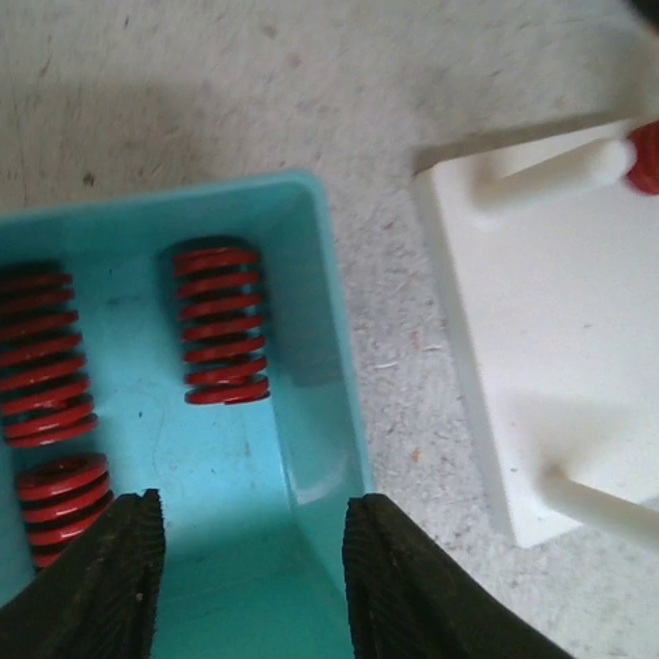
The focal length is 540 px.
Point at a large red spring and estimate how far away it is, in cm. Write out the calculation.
Position in the image: (221, 278)
Edge pixels: (216, 247), (227, 403)
Apparent size = sqrt((227 - 216)^2 + (403 - 247)^2) = 156 px
Physical size ≈ 5.1 cm
Depth = focal length * physical size / apparent size = 540 * 5.1 / 156 = 17.7 cm
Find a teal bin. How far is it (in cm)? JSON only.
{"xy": [257, 479], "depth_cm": 20.6}
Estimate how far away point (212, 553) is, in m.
0.204
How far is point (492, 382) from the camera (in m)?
0.216
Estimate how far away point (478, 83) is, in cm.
22.5
